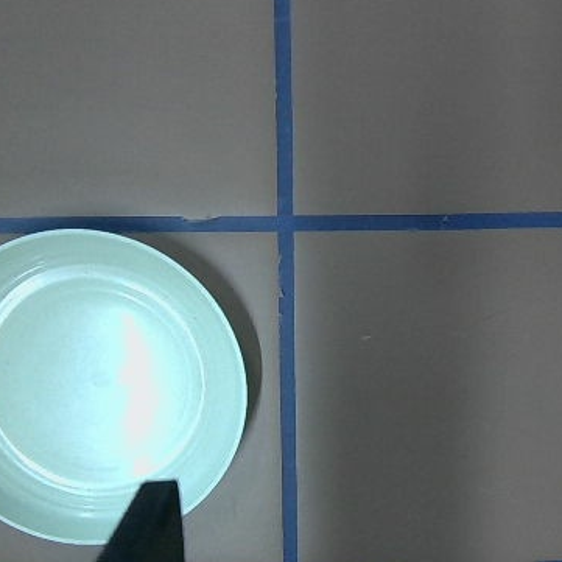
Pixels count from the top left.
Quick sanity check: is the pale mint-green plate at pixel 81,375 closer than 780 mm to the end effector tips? Yes.
